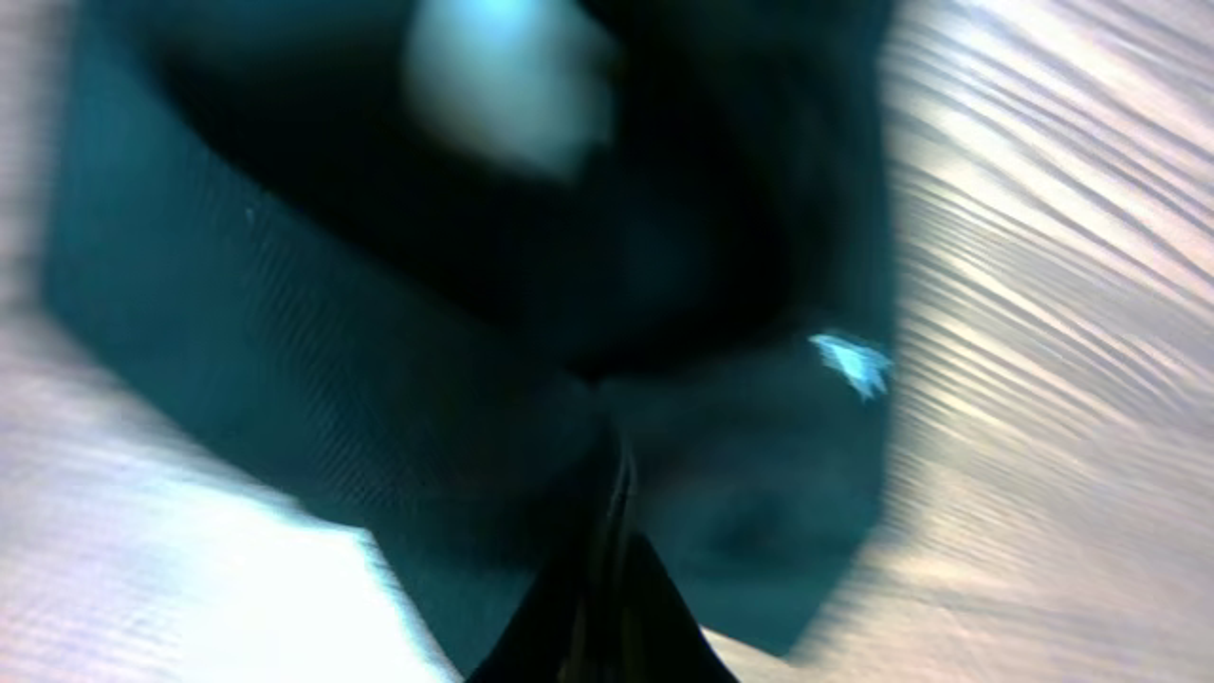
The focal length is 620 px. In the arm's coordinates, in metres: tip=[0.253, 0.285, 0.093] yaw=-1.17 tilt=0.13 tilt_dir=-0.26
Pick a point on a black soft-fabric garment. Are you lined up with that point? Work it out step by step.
Black soft-fabric garment: pixel (389, 313)
Where the gripper would land: (576, 353)
Error right in the picture ≈ -0.053 m
Error up in the picture ≈ 0.014 m
Picture right, in the arm's axes = (cos(yaw), sin(yaw)) = (cos(-1.17), sin(-1.17)) = (0.390, -0.921)
Picture up, in the arm's axes = (-sin(yaw), cos(yaw)) = (0.921, 0.390)
Move = error right × picture right + error up × picture up = -0.053 × (0.390, -0.921) + 0.014 × (0.921, 0.390) = (-0.008, 0.054) m
New position = tip + move = (0.253, 0.285) + (-0.008, 0.054) = (0.245, 0.339) m
Distance to move = √((-0.008)² + 0.054²) = 0.055 m
Lined up (within 0.02 m)? 0.055 ≥ 0.02, so no
